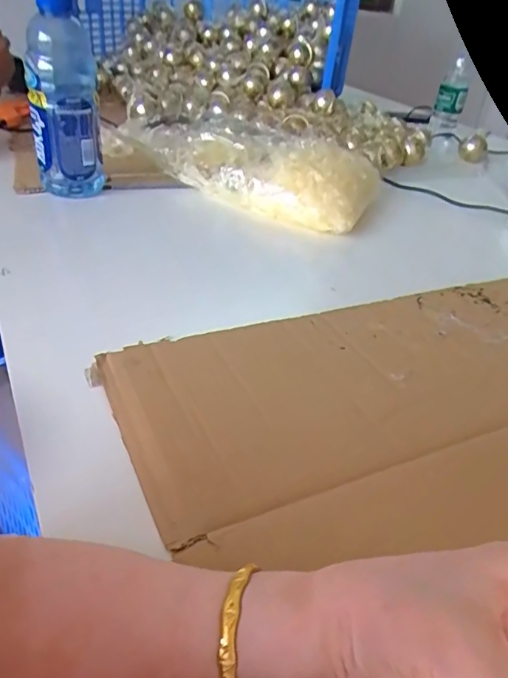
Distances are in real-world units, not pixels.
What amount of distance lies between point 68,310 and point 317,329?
690mm

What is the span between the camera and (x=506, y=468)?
37.4 cm

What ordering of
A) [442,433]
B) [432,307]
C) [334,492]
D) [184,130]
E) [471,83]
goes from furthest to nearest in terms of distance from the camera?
1. [471,83]
2. [184,130]
3. [432,307]
4. [442,433]
5. [334,492]

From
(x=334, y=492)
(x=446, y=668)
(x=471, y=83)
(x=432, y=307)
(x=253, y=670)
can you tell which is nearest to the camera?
(x=446, y=668)

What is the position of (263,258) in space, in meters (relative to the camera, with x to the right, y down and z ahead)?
(0.015, -0.129, 0.839)

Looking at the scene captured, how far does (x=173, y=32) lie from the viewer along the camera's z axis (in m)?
1.420

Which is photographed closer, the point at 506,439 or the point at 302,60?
the point at 506,439

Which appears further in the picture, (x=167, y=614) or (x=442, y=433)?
(x=442, y=433)

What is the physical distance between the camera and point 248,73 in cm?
116.0

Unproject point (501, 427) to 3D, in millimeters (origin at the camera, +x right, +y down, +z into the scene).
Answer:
(195, 70, 408)

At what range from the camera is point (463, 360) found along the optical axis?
1.555 feet

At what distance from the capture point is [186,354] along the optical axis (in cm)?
43.9

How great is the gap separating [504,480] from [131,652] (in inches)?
11.03

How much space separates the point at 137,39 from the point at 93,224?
34.37 inches

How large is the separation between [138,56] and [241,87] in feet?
1.442

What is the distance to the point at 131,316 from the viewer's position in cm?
103.6

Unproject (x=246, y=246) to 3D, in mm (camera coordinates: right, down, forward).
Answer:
(-13, -150, 842)

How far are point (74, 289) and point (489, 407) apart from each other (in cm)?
78.7

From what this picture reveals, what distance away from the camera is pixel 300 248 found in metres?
0.732

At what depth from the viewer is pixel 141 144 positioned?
2.942ft

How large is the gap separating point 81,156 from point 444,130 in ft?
2.882

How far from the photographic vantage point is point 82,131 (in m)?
0.673
